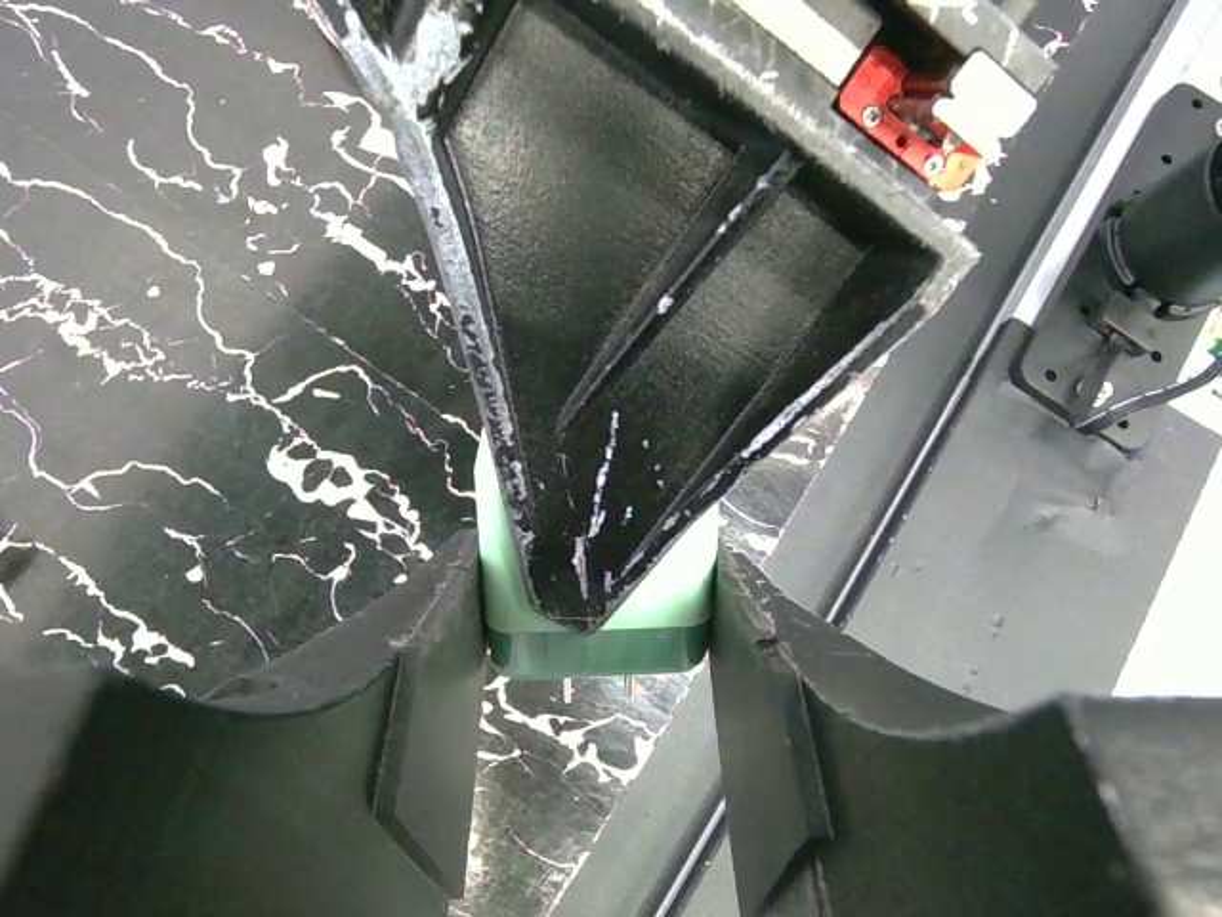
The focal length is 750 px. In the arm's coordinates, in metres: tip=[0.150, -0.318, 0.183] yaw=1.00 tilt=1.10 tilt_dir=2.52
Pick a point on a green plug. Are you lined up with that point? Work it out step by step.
Green plug: at (598, 644)
Where the gripper would land if lowered vertically: (604, 562)
Offset right in the picture ≈ -0.002 m
Offset up in the picture ≈ -0.017 m
Picture right, in the arm's axes = (cos(yaw), sin(yaw)) = (cos(1.00), sin(1.00)) = (0.540, 0.841)
Picture up, in the arm's axes = (-sin(yaw), cos(yaw)) = (-0.841, 0.540)
Move = offset right * picture right + offset up * picture up = -0.002 * (0.540, 0.841) + (-0.017) * (-0.841, 0.540) = (0.013, -0.011) m
New position = tip + move = (0.150, -0.318) + (0.013, -0.011) = (0.163, -0.329) m
Distance to move = sqrt(0.013^2 + (-0.011)^2) = 0.017 m
Lined up (within 0.02 m)? 0.017 < 0.02, so yes
